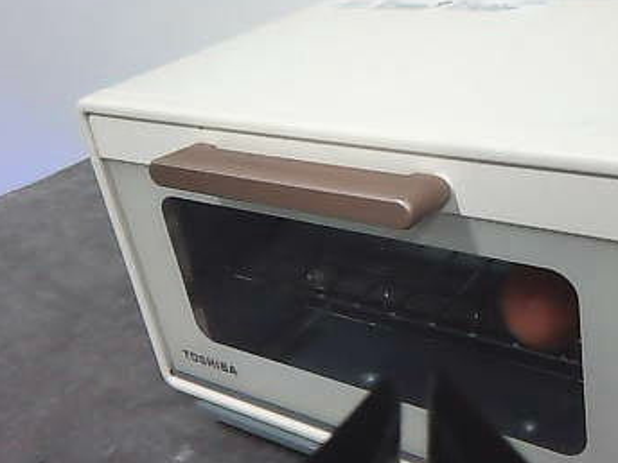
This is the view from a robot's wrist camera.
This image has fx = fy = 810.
[request] Can you measure point column 272, row 142 to point column 405, row 58? (Unit: m) Digits only.
[reply] 0.090
[request] Estimate depth: point column 410, row 219. (Unit: m) Digits only.
[reply] 0.276
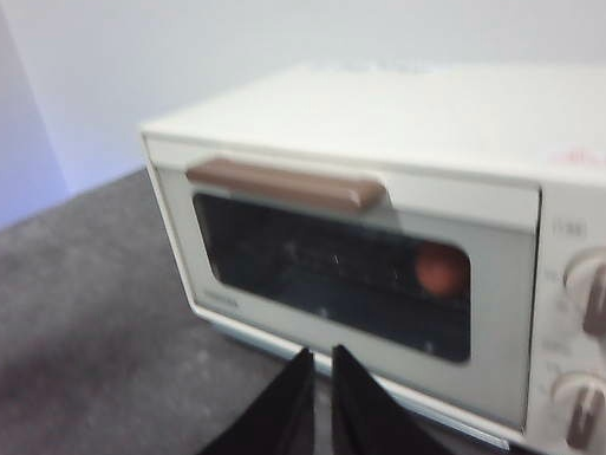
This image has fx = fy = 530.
[request] Can you measure point column 352, row 111 to point column 480, row 383? (Unit: m) Digits only.
[reply] 0.193
[request] Estimate depth: point column 461, row 121. (Unit: m) Digits only.
[reply] 0.314
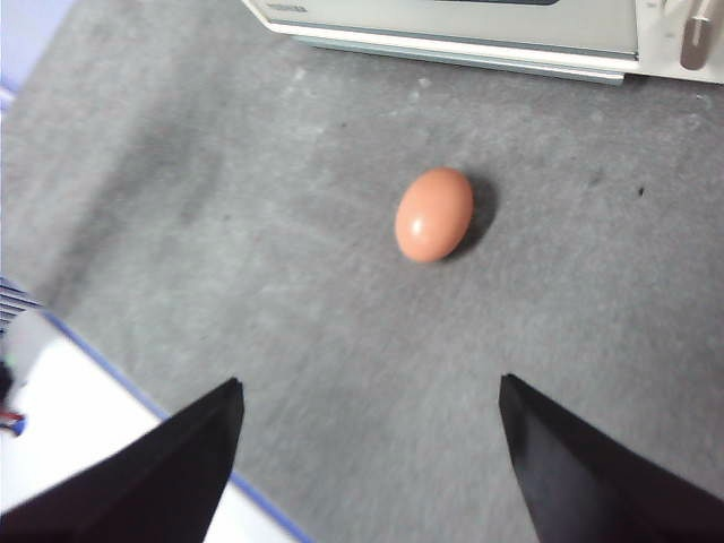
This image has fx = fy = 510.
[request] Can you measure point column 114, row 226 to point column 628, row 457? (Unit: m) Digits only.
[reply] 0.505
[request] Estimate depth: point column 342, row 221. (Unit: m) Digits only.
[reply] 0.366
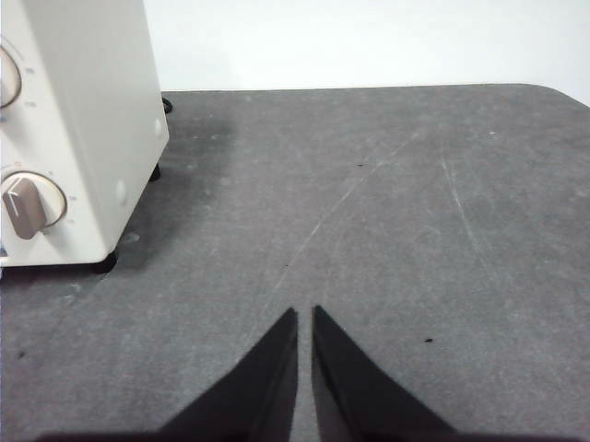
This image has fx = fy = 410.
[request] Can you measure point column 183, row 122 to point column 427, row 22? (Unit: m) Digits only.
[reply] 0.401
[request] Estimate depth: point column 262, row 136. (Unit: m) Digits only.
[reply] 0.528
